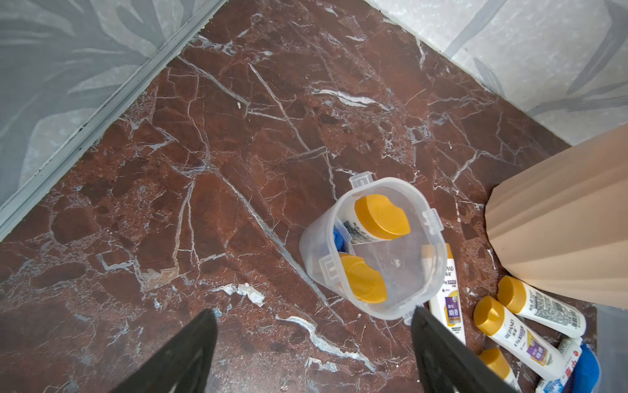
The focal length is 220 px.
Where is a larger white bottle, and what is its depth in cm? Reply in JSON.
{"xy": [496, 321], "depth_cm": 27.2}
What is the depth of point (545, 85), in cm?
40.1
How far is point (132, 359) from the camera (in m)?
0.203
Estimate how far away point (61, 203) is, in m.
0.217
